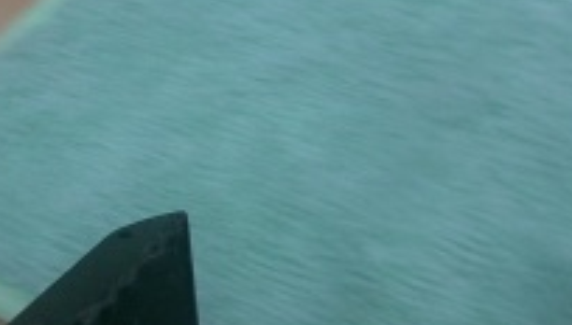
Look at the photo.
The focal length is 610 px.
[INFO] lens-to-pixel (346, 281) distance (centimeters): 13
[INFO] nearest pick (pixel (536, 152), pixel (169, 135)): pixel (536, 152)
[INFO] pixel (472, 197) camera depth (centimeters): 13
